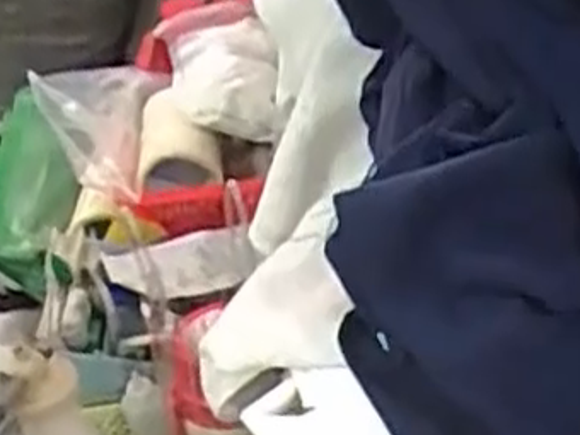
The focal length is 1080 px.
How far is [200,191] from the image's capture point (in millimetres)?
1266

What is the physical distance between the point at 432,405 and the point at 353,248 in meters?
0.088

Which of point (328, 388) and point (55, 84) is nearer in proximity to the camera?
point (328, 388)

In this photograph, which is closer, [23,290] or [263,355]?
[263,355]

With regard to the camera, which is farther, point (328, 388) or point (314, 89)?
point (314, 89)

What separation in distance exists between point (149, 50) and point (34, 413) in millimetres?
706

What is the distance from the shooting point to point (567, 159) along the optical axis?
46.8 cm

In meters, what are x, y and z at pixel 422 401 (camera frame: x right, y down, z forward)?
(0.066, 0.092, 0.536)

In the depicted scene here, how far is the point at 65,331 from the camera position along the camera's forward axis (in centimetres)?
107.5

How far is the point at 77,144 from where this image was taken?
4.330 ft

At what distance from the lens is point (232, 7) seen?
1524mm

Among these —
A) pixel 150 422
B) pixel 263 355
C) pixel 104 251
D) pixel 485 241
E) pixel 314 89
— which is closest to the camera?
pixel 485 241

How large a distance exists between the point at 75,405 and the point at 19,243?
0.536 metres

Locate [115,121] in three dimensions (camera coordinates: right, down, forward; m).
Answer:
(-0.218, -0.120, 1.407)

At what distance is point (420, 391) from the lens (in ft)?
1.755

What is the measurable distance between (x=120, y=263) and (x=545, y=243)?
786 mm

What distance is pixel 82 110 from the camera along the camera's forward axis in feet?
4.500

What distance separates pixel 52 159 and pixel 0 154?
11.0 centimetres

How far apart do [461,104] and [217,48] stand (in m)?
0.914

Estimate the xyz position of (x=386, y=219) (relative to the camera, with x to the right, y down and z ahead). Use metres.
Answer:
(0.048, 0.001, 0.531)

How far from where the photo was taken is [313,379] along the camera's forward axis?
61.7 centimetres

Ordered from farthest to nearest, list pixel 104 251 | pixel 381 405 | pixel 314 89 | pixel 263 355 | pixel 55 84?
pixel 55 84
pixel 104 251
pixel 314 89
pixel 263 355
pixel 381 405

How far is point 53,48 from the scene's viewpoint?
2787 mm
